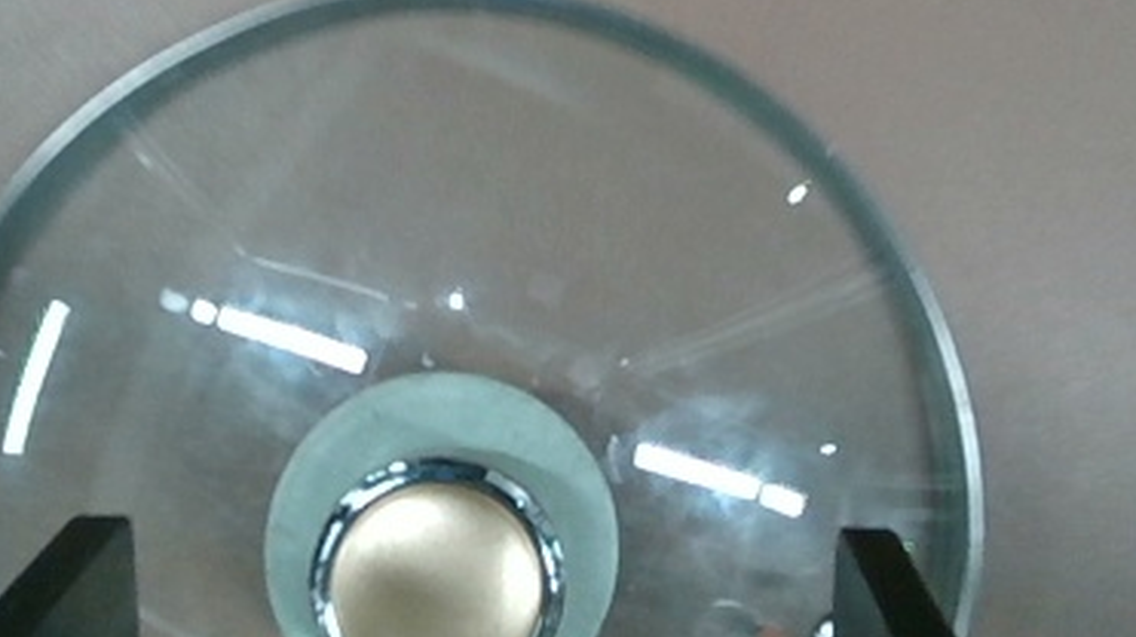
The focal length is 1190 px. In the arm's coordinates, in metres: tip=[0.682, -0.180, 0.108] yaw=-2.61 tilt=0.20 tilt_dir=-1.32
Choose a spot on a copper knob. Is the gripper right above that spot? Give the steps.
Copper knob: at (439, 586)
Going straight down, the gripper lands at: (488, 524)
Gap right in the image: about -0.010 m
Gap up in the image: about -0.011 m
Image right, in the arm's axes = (cos(yaw), sin(yaw)) = (cos(-2.61), sin(-2.61)) = (-0.862, -0.507)
Image up, in the arm's axes = (-sin(yaw), cos(yaw)) = (0.507, -0.862)
Move = gap right * image right + gap up * image up = -0.010 * (-0.862, -0.507) + (-0.011) * (0.507, -0.862) = (0.003, 0.015) m
Goal = tip + move = (0.682, -0.180) + (0.003, 0.015) = (0.685, -0.165) m
Distance to move = sqrt(0.003^2 + 0.015^2) = 0.015 m
Lined up (within 0.02 m)? 0.015 < 0.02, so yes
